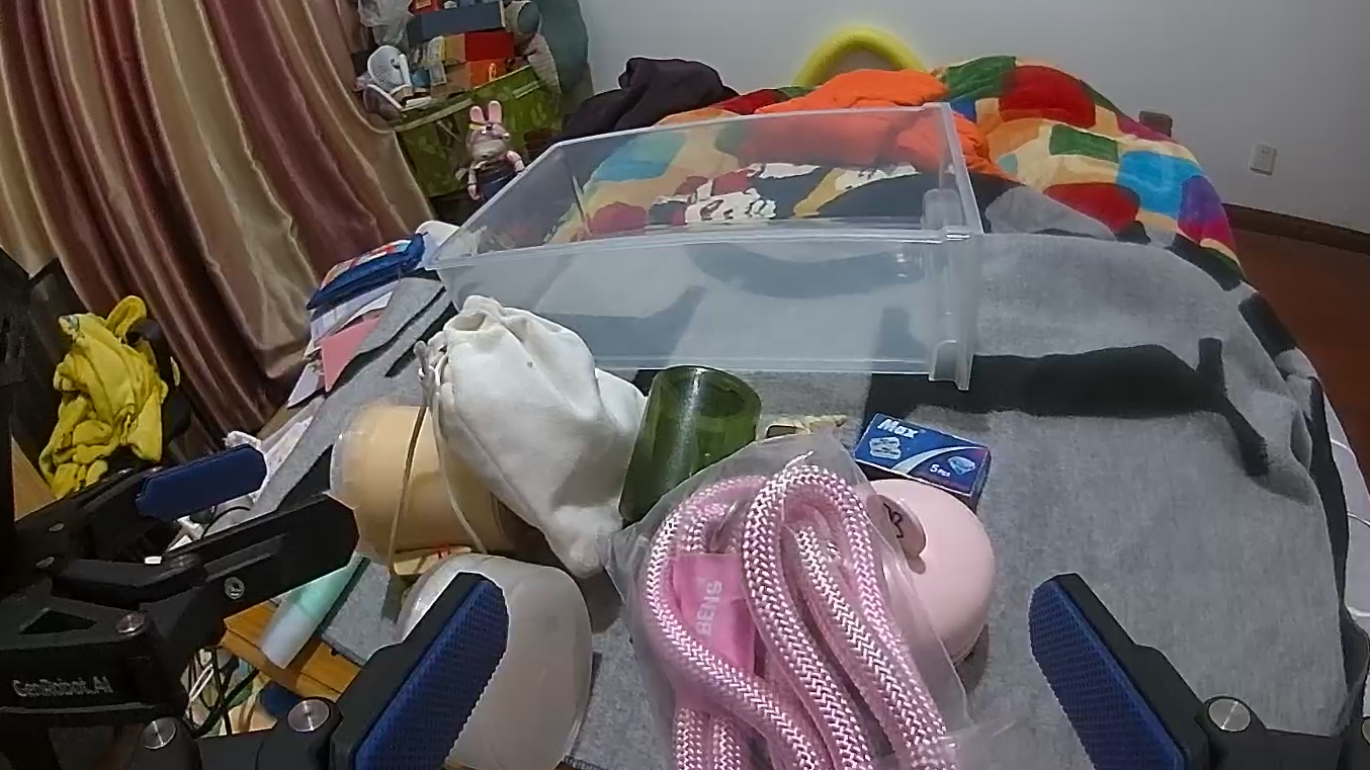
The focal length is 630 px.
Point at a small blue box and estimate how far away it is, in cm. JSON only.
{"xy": [923, 448], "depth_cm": 23.2}
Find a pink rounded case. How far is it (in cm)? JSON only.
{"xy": [938, 554], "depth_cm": 16.2}
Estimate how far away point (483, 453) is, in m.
0.180
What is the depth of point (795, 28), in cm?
160.4
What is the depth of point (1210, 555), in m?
0.184
